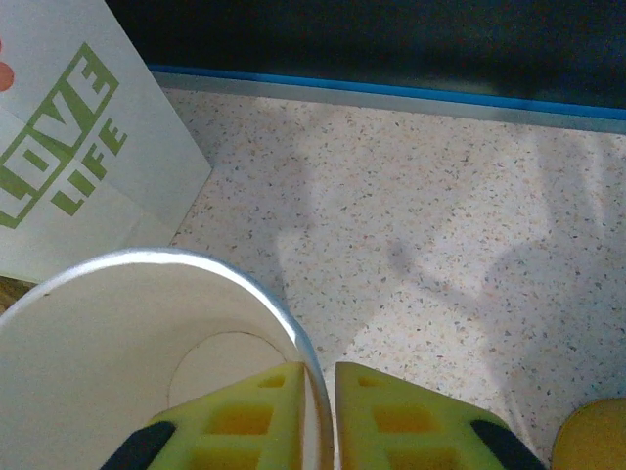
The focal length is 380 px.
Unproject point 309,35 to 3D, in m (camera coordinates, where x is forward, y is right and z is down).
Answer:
(0.282, -0.004, -0.150)

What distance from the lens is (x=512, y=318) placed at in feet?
0.81

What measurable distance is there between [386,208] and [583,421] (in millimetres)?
171

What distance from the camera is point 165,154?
0.22m

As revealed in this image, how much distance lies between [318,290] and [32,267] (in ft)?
0.51

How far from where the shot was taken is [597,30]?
245 millimetres

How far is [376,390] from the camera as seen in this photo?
0.07 metres

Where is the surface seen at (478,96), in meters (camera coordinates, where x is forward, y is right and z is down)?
(0.305, 0.132, -0.114)

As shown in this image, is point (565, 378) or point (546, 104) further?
point (546, 104)

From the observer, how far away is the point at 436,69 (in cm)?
29.5

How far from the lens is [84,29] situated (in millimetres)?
140

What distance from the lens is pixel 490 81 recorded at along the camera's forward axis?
0.30 meters

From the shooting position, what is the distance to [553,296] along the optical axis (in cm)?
24.9

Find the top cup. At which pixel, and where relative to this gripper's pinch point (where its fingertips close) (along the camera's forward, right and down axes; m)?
[117,352], offset (0.033, -0.066, 0.003)

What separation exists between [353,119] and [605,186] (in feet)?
0.62

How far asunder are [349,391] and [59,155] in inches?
5.80

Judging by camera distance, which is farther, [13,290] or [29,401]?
[13,290]

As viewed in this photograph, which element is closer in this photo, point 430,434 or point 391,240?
point 430,434
